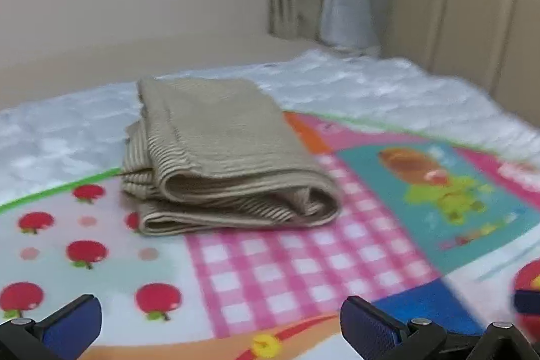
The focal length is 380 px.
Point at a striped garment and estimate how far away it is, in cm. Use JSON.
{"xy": [214, 156], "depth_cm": 26.2}
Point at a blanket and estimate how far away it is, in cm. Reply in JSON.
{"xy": [439, 228], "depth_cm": 30.5}
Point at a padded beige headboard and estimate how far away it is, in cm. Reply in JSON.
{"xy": [520, 50], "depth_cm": 57.9}
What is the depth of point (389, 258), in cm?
27.4
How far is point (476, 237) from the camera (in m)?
0.29
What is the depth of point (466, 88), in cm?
69.5
